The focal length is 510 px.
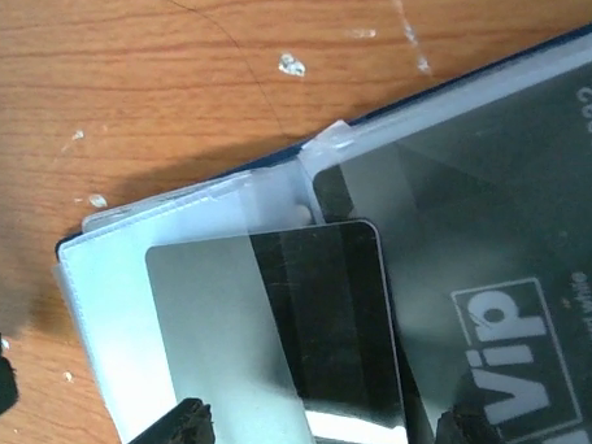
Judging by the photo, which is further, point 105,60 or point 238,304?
point 105,60

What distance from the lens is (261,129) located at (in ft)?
0.370

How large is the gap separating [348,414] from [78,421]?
0.106m

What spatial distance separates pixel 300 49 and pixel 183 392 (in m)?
0.082

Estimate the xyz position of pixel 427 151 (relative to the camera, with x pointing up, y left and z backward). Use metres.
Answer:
(0.011, -0.021, -0.082)

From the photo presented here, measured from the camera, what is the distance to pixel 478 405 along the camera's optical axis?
8.4cm

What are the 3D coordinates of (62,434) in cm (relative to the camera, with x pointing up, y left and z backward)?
(-7.0, 7.7, -16.7)

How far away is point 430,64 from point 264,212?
0.042 m

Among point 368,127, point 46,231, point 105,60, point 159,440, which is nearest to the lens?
point 159,440

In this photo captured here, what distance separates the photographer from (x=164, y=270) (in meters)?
0.117

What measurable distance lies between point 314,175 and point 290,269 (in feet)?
0.061

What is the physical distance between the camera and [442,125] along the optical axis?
8.0 cm

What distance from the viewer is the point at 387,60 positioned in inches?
3.82

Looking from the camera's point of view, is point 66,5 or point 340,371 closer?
point 340,371

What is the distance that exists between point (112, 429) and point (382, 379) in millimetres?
101

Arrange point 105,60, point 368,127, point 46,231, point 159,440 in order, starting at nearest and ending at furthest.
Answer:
point 159,440, point 368,127, point 105,60, point 46,231

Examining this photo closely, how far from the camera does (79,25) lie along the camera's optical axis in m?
0.134

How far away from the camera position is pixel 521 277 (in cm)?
7.6

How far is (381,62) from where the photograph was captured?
0.321ft

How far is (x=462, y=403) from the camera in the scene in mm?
85

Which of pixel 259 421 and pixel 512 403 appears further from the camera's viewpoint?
pixel 259 421

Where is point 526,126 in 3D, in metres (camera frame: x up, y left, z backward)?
(0.014, -0.033, -0.072)

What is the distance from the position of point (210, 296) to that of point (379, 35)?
6.3 cm
